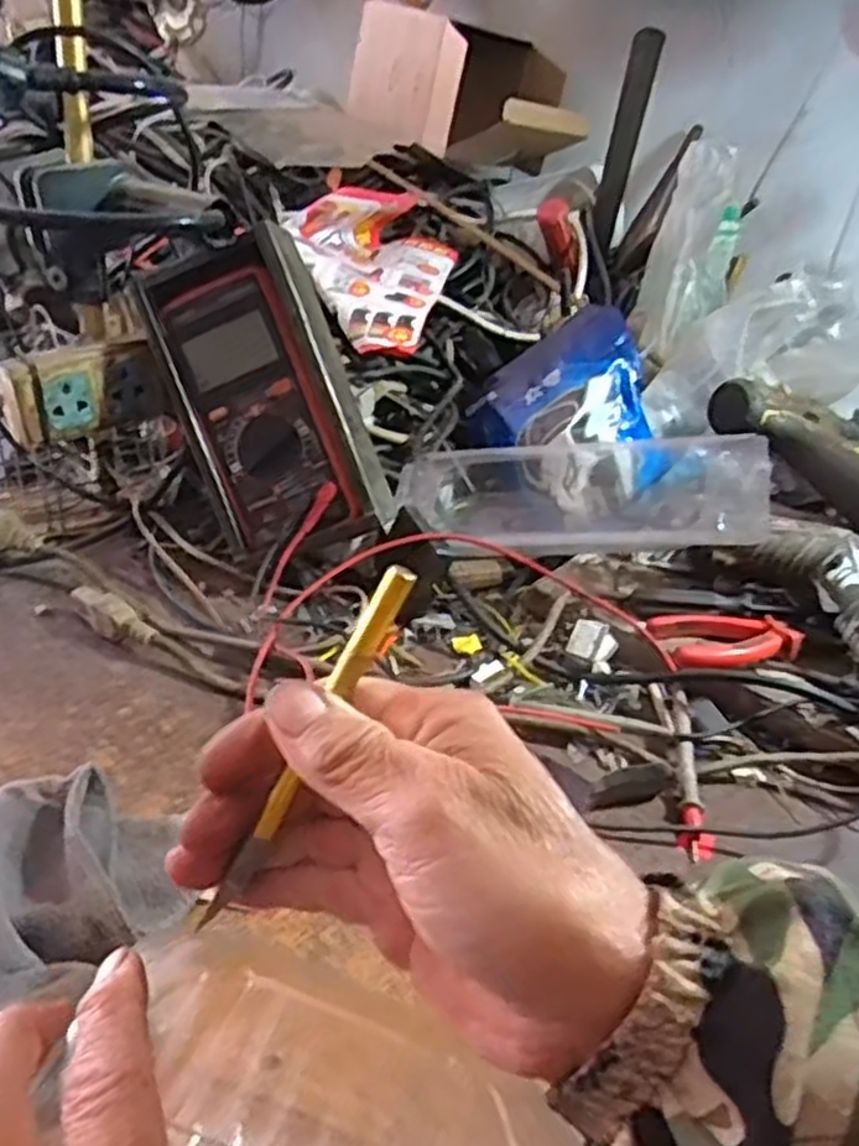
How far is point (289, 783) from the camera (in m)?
0.272
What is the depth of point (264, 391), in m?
0.587
